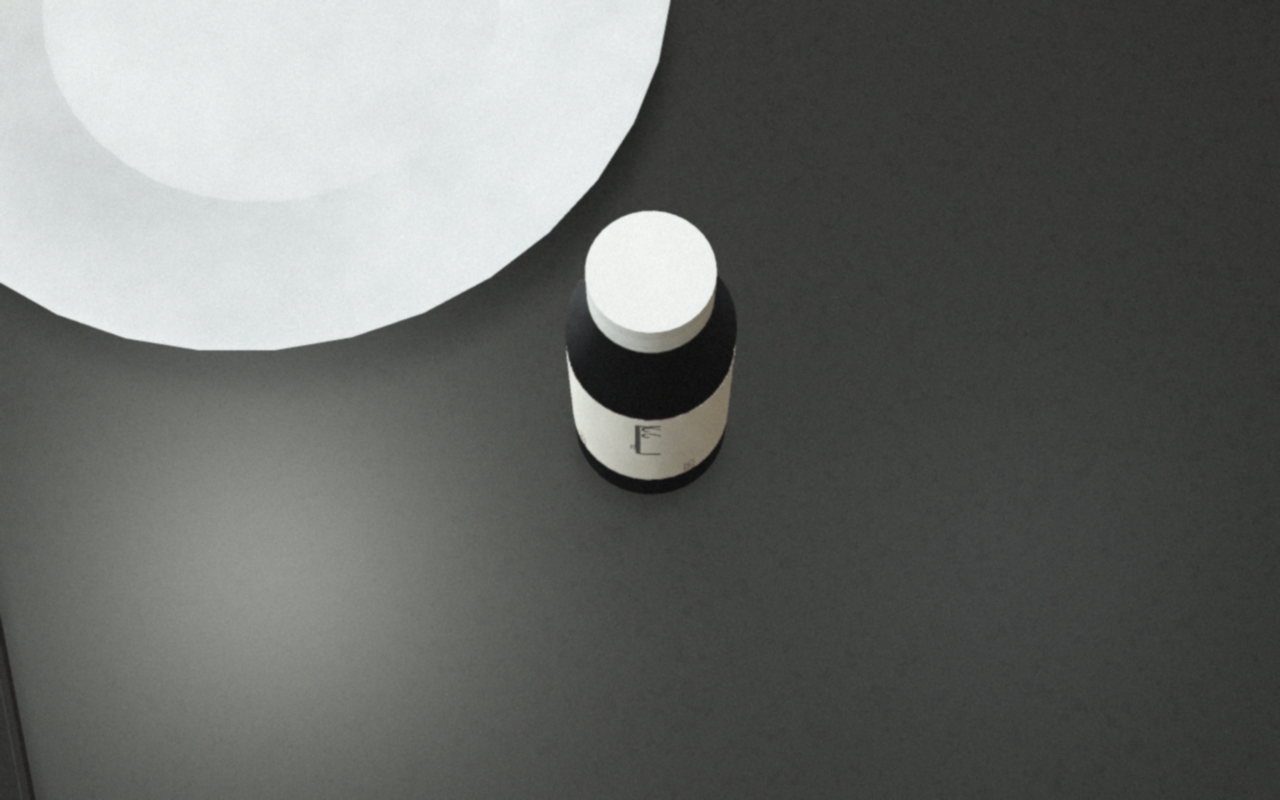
the surface at [1119, 304] z-depth ... 55.4 cm
depth reading for the bottle near [650, 354] ... 45.0 cm
depth to the surface at [189, 144] ... 56.8 cm
depth at the surface at [10, 279] ... 54.0 cm
depth to the surface at [73, 256] ... 54.6 cm
distance camera to the surface at [128, 162] ... 56.6 cm
